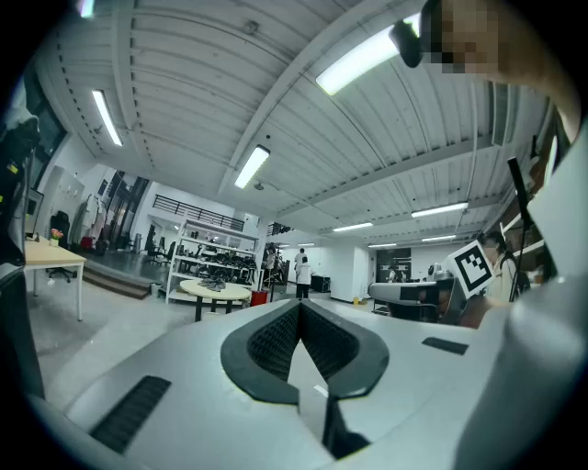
what depth is the point at 360,286 at
In m, please.
Answer:
5.42
how far away is the point at 272,140 from the camera in this shot
In m, please.
Answer:
1.77
I'd like the distance from the camera to the point at 357,247. In m, please.
Answer:
5.55
Would you say the point at 274,189 sits under 5.8 meters away from the camera? Yes or no?
Answer:
yes
How far would I have to move to get from the point at 274,189 to the point at 357,247 in a straight line (m)?
Answer:
4.28
How much distance lies between the point at 336,188 and the point at 385,163, point to point (m)?
Answer:
1.04
What is the distance between the camera and the point at 336,188 (m)?
Answer:
2.65
